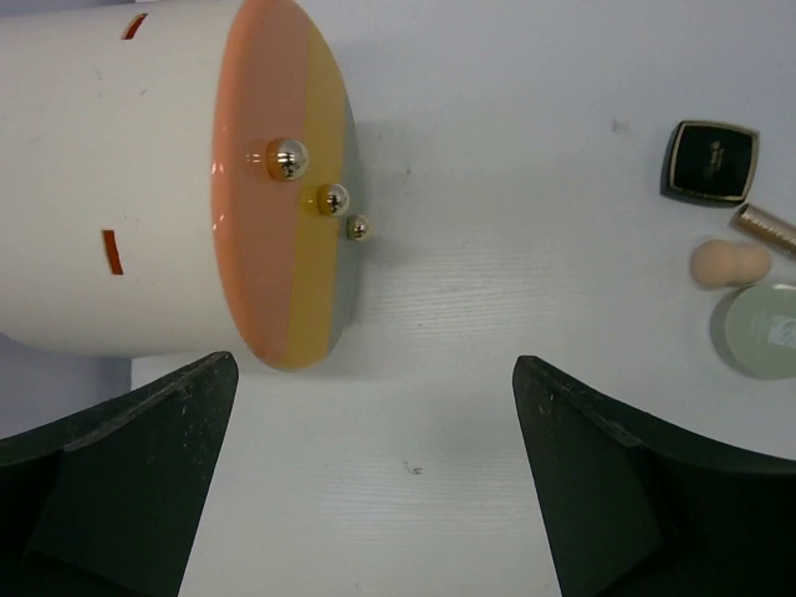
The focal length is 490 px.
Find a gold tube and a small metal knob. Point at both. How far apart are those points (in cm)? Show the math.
Gold tube: at (753, 220), depth ≈ 39.0 cm
Small metal knob: at (332, 195), depth ≈ 31.6 cm
Gap across the image ≈ 33.2 cm
Depth gap = 39.0 − 31.6 = 7.4 cm
Distance = √(gap across the image² + depth gap²) = √(33.2² + 7.4²) = 34.0 cm
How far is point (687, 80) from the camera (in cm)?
42.2
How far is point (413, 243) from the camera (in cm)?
45.1
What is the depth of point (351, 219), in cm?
39.5
